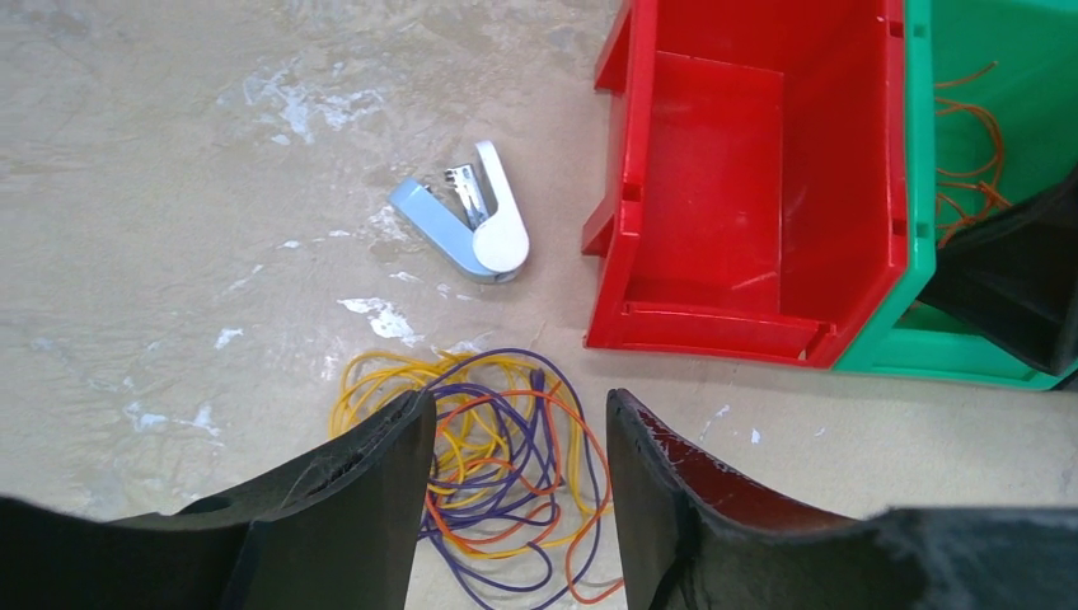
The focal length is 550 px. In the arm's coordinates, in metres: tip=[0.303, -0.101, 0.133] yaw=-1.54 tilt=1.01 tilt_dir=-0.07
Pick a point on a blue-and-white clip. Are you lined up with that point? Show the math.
Blue-and-white clip: at (484, 247)
Spot straight below the gripper: (493, 404)
Error right in the picture ≈ -0.007 m
Error up in the picture ≈ 0.069 m
Picture right, in the arm's axes = (cos(yaw), sin(yaw)) = (cos(-1.54), sin(-1.54)) = (0.031, -1.000)
Picture up, in the arm's axes = (-sin(yaw), cos(yaw)) = (1.000, 0.031)
Move = error right · picture right + error up · picture up = -0.007 · (0.031, -1.000) + 0.069 · (1.000, 0.031) = (0.069, 0.009) m
New position = tip + move = (0.303, -0.101) + (0.069, 0.009) = (0.372, -0.092) m
Length of the move = √(0.069² + 0.009²) = 0.070 m
Lined up (within 0.02 m)? 0.070 ≥ 0.02, so no
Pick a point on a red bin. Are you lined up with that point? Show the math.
Red bin: at (746, 229)
Spot straight below the gripper: (493, 404)
Error right in the picture ≈ 0.134 m
Error up in the picture ≈ 0.093 m
Picture right, in the arm's axes = (cos(yaw), sin(yaw)) = (cos(-1.54), sin(-1.54)) = (0.031, -1.000)
Picture up, in the arm's axes = (-sin(yaw), cos(yaw)) = (1.000, 0.031)
Move = error right · picture right + error up · picture up = 0.134 · (0.031, -1.000) + 0.093 · (1.000, 0.031) = (0.097, -0.131) m
New position = tip + move = (0.303, -0.101) + (0.097, -0.131) = (0.400, -0.232) m
Length of the move = √(0.097² + (-0.131)²) = 0.163 m
Lined up (within 0.02 m)? 0.163 ≥ 0.02, so no
